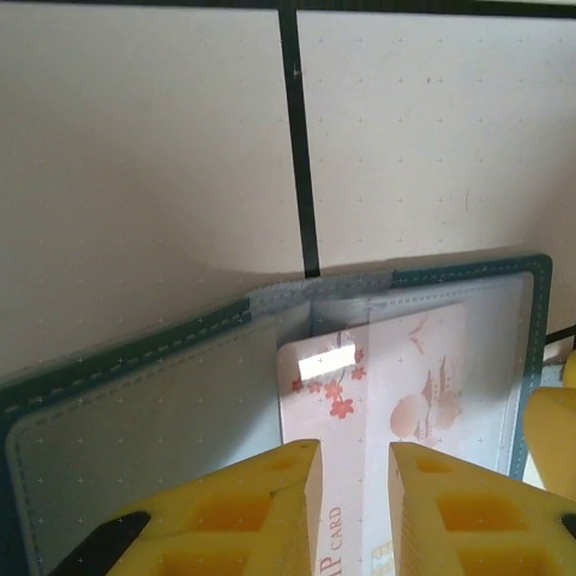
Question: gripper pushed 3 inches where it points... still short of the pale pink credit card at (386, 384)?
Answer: nope

